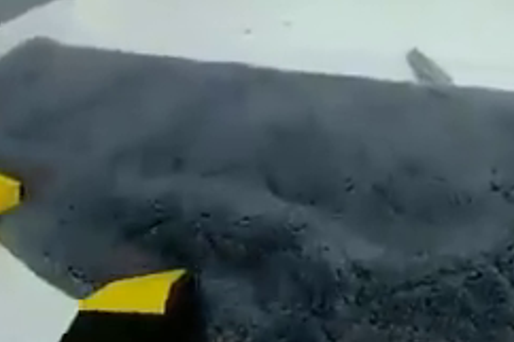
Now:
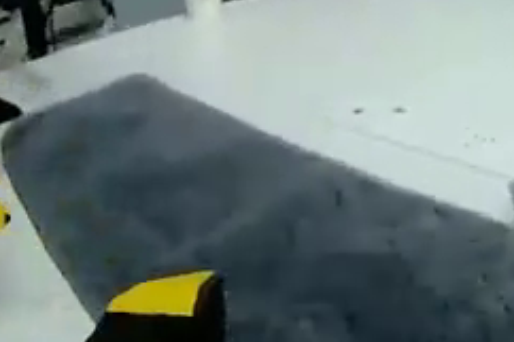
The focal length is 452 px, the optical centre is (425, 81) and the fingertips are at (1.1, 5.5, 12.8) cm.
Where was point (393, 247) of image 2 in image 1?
[300, 116]
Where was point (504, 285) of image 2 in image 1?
[416, 127]
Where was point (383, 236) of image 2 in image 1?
[288, 110]
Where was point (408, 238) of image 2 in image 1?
[313, 107]
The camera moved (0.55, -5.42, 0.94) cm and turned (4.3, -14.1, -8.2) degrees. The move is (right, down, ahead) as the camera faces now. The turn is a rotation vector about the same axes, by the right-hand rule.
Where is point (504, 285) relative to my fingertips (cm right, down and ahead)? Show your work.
Same point in image 1: (416, 127)
Lens distortion: too large to triangulate
Estimated depth ≈ 18.8 cm
Right of the camera ≈ 3.6 cm
Down from the camera ≈ 9.3 cm
From the fingertips = (right, down, depth) - fingertips = (3.6, 9.3, 18.8) - (1.1, 5.5, 12.8) = (2.5, 3.8, 6.0) cm
If I closed now, would that point be between the fingertips? no
